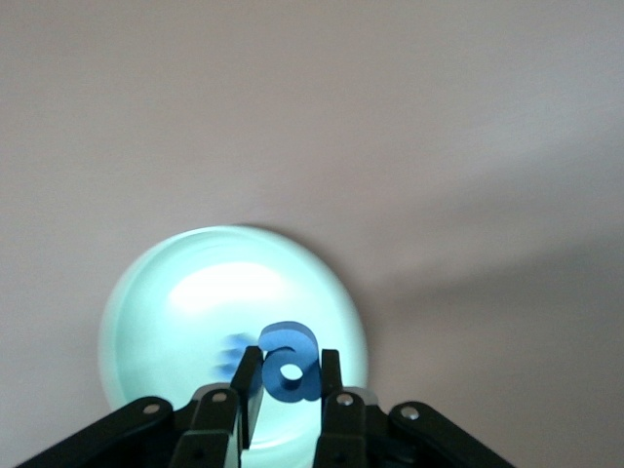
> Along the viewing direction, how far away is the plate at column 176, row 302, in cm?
roughly 30.8 cm
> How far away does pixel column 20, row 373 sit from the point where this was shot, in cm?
roughly 34.0 cm
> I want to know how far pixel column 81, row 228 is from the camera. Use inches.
roughly 12.8 in
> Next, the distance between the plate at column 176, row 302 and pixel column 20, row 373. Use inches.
roughly 6.8 in
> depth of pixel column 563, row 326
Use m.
roughly 0.274 m
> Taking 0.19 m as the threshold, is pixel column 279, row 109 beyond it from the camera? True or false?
true
